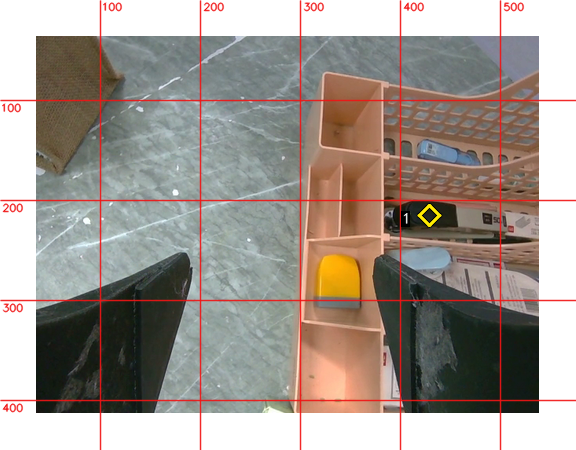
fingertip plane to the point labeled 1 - 0.126 metres
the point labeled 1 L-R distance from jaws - Right: 0.143 metres
